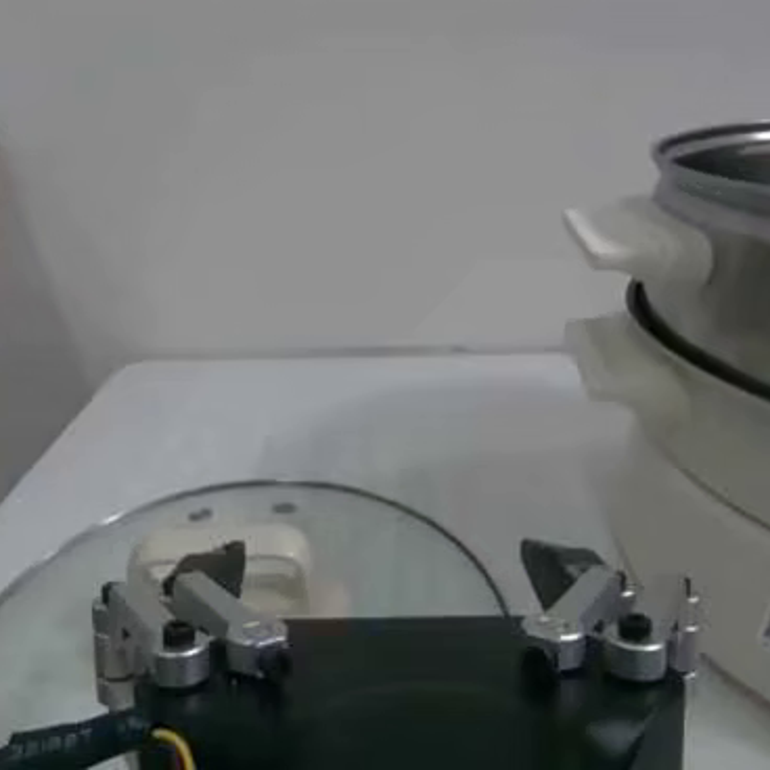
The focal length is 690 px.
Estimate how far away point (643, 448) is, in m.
0.34
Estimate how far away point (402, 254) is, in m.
0.62
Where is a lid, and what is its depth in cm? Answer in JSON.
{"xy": [350, 555], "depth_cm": 40.0}
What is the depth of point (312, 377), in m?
0.62
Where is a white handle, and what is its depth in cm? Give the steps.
Position in the image: (632, 239)
Edges: (576, 239), (706, 239)
Size in the image = 706 - 576 = 130 px
Actual size ~ 5.0 cm
Depth = focal length * actual size / size in the image = 690 * 5.0 / 130 = 26.5 cm
